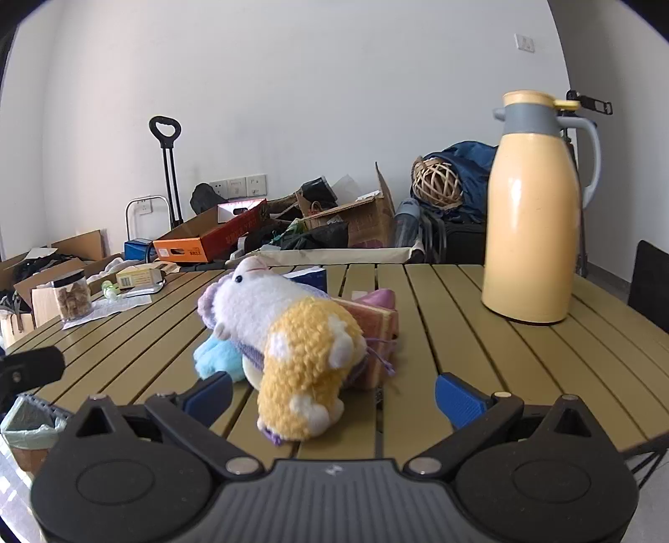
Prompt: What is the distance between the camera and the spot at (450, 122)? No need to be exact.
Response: Depth: 101cm.

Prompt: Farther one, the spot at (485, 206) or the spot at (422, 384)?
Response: Farther: the spot at (485, 206)

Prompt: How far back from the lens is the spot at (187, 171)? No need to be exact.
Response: It's roughly 117cm from the lens.

